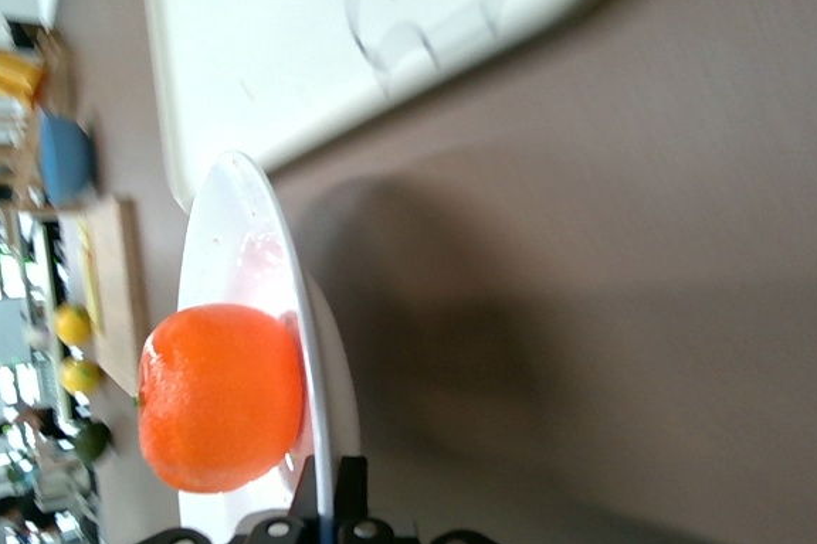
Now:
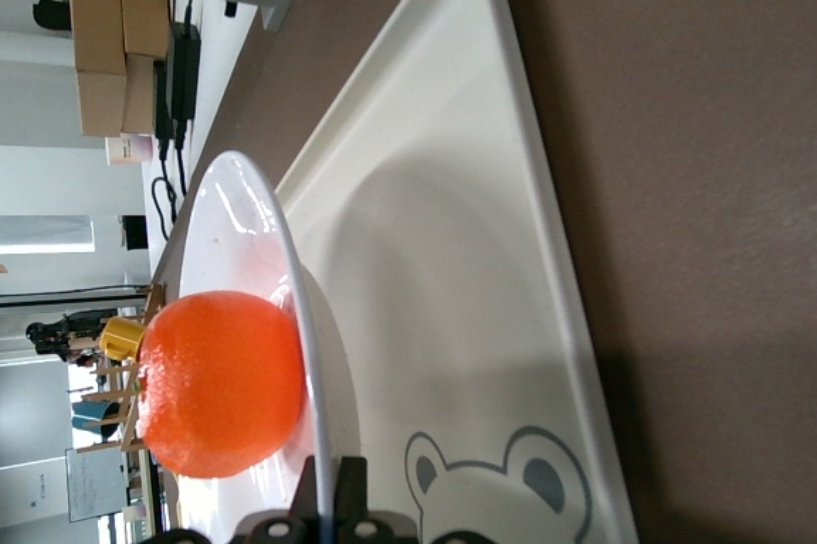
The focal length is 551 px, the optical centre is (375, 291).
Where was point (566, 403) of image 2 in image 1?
out of view
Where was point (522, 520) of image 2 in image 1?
out of view
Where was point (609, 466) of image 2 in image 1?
out of view
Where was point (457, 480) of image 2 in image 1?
out of view
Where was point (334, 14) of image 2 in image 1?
out of view
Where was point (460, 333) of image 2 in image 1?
out of view
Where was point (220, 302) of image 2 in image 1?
moved
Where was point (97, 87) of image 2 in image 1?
out of view
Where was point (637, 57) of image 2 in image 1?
out of view
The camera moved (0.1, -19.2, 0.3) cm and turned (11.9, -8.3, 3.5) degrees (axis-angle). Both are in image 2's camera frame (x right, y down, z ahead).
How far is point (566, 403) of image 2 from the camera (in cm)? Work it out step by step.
Same point in image 1: out of view, so can't triangulate
Estimated depth ~ 15.3 cm
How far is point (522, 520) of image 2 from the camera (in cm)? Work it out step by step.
Same point in image 1: out of view, so can't triangulate
Estimated depth ~ 17.2 cm
